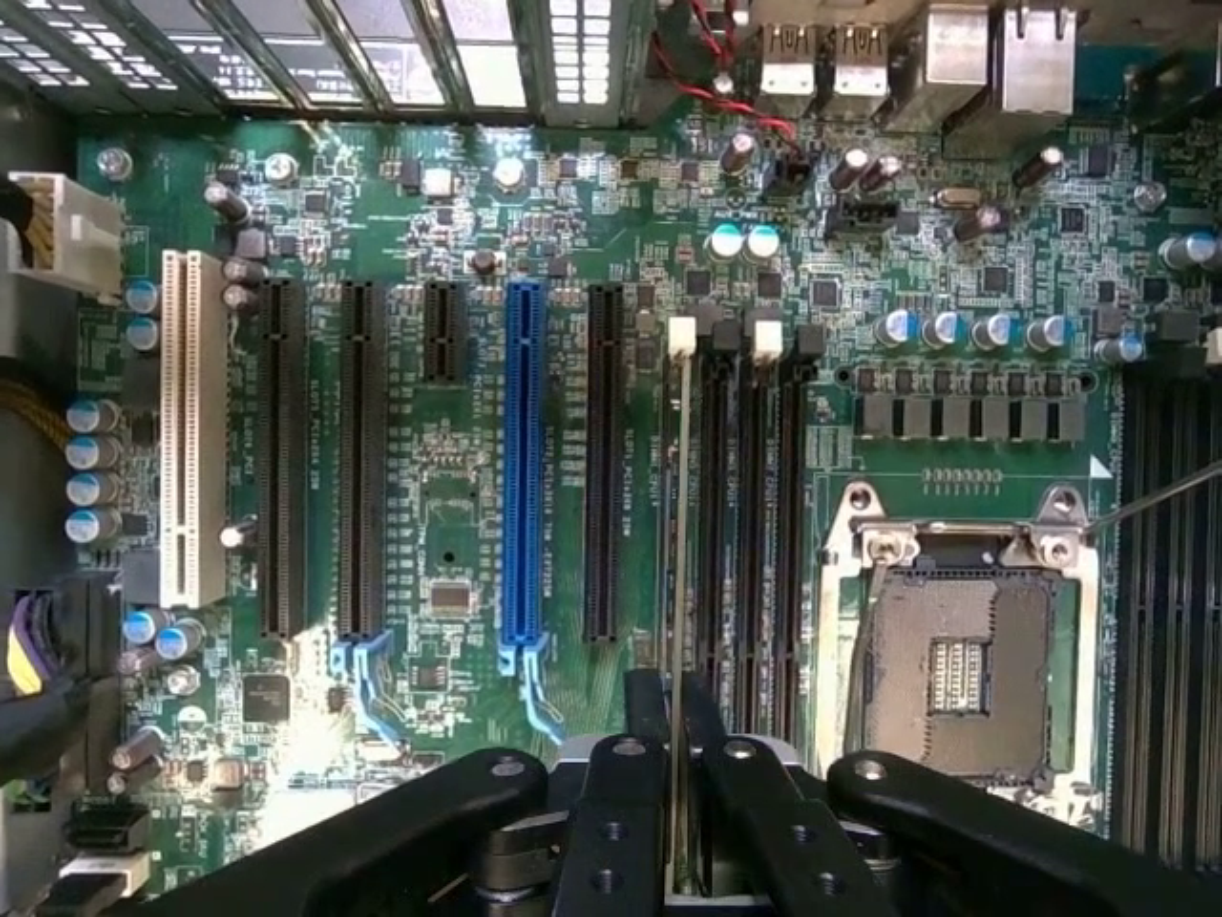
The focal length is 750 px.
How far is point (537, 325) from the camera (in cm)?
18.3
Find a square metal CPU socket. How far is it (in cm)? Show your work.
Position in the image: (957, 640)
Edge pixels: (817, 630), (1096, 639)
Apparent span = sqrt((1096 - 817)**2 + (639 - 630)**2) = 279 px
Physical span ~ 7.6 cm
Distance = focal length * physical span / apparent span = 750 * 7.6 / 279 = 20.4 cm
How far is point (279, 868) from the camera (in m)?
0.077
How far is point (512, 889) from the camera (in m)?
0.095
